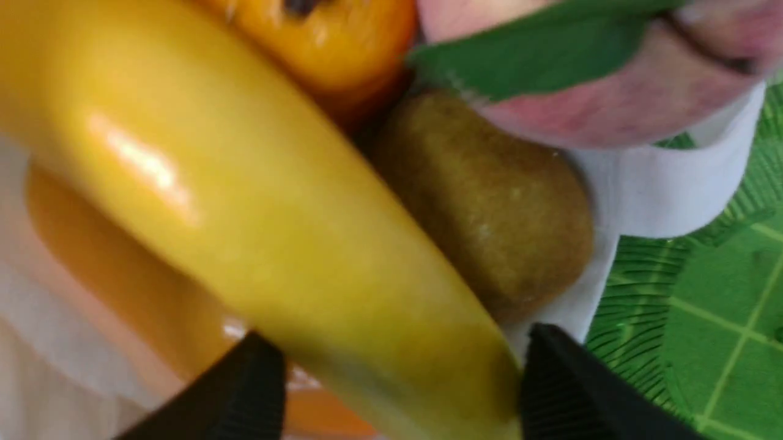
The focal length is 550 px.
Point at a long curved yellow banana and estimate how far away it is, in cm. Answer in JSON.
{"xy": [148, 106], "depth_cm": 8.5}
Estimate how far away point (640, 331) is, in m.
0.212
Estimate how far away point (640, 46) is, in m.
0.081
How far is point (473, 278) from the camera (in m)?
0.129
